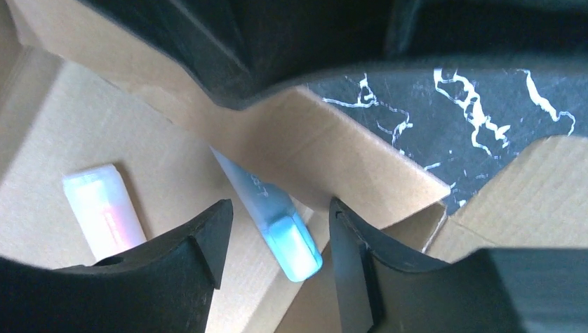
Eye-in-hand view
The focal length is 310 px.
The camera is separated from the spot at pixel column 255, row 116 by 125 mm.
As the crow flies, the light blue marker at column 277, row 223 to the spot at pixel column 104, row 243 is 89 mm.
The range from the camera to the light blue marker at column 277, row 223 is 164 mm.
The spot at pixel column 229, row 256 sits 178 mm from the camera.
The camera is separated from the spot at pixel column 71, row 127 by 142 mm.
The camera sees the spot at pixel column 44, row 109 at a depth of 137 mm.
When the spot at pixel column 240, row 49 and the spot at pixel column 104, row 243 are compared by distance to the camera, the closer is the spot at pixel column 240, row 49.
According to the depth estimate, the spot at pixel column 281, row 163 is 141 mm from the camera.
